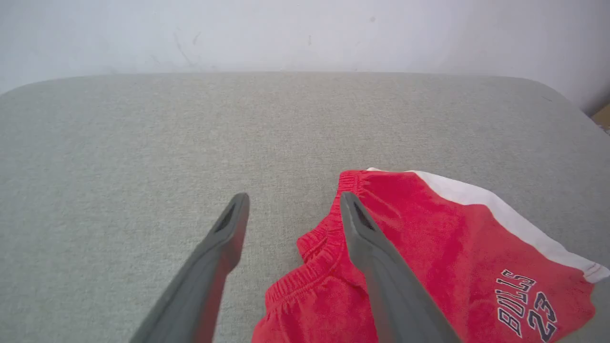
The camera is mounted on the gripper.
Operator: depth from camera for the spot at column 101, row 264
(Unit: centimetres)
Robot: roughly 19.2 centimetres
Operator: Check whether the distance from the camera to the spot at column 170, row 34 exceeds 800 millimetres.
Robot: no
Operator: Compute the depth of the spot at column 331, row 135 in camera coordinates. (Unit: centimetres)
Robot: roughly 30.2 centimetres
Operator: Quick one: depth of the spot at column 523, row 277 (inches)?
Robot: roughly 8.2 inches
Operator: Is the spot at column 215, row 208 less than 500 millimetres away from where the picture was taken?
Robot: yes
